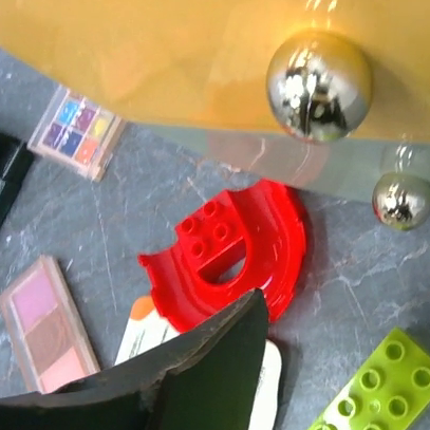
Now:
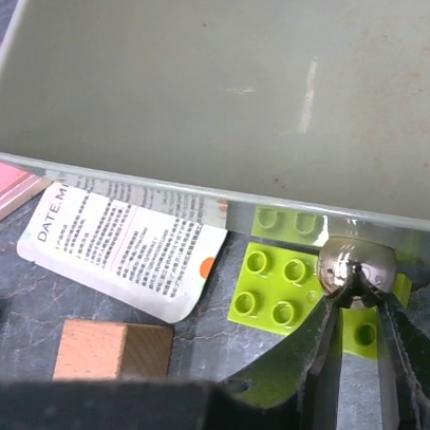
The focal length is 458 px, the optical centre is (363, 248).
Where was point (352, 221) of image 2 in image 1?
moved
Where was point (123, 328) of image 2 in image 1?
out of view
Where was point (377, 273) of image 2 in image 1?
moved
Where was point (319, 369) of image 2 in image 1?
on the gripper
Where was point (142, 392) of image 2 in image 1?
on the gripper
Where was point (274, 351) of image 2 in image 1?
on the gripper
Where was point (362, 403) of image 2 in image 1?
out of view
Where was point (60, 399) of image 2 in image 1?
on the gripper
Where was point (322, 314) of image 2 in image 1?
on the gripper
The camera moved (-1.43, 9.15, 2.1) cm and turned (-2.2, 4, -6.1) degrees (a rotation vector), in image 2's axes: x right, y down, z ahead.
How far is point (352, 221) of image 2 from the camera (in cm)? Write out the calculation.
Same point in image 1: it moved, so can't triangulate
Depth by eye ≈ 10.8 cm
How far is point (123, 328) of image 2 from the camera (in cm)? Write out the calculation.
Same point in image 1: out of view, so can't triangulate
Depth by eye ≈ 17.1 cm
